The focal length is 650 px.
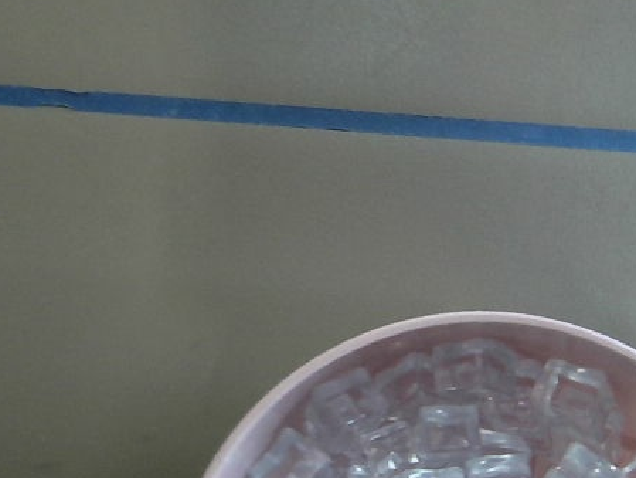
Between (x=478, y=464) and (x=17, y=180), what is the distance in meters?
0.242

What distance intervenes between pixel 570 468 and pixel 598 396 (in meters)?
0.031

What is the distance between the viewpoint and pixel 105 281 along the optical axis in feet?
1.013

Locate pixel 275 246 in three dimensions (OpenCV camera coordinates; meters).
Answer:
(-0.020, 0.003, 0.309)

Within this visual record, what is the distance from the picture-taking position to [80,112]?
317 millimetres

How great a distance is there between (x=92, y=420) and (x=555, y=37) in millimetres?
283

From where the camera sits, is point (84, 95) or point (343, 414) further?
point (84, 95)

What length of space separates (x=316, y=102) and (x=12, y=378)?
0.632 feet

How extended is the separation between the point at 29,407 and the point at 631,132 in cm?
31.0

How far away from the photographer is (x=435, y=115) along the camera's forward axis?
0.313 metres

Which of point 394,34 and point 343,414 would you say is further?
point 394,34

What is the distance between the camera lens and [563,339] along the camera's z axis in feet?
0.699

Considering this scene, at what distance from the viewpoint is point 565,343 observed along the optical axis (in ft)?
0.707

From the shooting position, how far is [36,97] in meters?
0.318

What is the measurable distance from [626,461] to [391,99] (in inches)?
7.30

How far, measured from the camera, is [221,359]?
30.4cm

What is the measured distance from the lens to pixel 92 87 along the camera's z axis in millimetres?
318

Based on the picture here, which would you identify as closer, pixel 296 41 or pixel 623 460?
pixel 623 460

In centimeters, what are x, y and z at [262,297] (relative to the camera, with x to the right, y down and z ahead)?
(-2.6, 2.7, 30.6)

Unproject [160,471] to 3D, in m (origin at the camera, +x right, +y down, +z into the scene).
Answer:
(-0.073, 0.108, 0.299)

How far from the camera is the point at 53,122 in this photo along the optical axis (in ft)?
1.038
